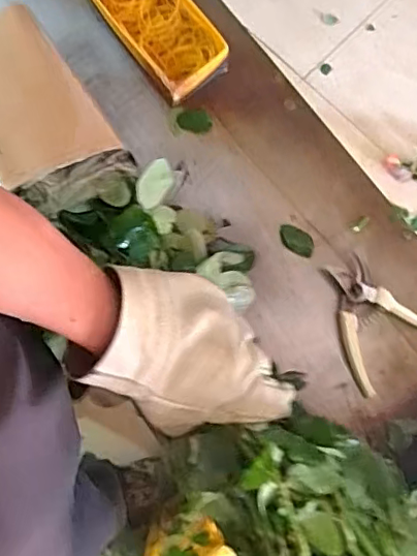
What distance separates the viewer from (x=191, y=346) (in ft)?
1.599

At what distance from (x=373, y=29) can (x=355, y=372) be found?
1162 millimetres

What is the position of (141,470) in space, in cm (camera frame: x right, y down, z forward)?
(-15.2, 42.9, 133.4)

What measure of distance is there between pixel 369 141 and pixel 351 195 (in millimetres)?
832

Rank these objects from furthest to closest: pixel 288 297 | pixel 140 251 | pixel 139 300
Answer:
pixel 288 297, pixel 140 251, pixel 139 300

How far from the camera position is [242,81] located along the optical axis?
740 millimetres

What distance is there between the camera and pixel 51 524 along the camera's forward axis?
41.2 cm

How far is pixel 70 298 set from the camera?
1.419 feet

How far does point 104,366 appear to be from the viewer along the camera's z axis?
453 mm

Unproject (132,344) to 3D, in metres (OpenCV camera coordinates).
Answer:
(-0.060, 0.051, 0.458)

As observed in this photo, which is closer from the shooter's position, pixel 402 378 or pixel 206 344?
pixel 206 344

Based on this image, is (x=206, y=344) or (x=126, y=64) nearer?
(x=206, y=344)

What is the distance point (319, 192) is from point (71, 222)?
333mm

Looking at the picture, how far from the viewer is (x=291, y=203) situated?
73.3 centimetres

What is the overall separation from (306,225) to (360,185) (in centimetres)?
8.6

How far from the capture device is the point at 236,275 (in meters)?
0.637

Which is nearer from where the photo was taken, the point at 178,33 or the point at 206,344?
the point at 206,344

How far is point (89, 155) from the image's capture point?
0.560m

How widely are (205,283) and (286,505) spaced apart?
7.92 inches

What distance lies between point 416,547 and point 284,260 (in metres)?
0.323

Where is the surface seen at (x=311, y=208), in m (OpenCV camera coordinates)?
(0.130, -0.090, 0.729)

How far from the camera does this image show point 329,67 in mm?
1497

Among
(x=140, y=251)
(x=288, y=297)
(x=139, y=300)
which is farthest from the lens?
(x=288, y=297)
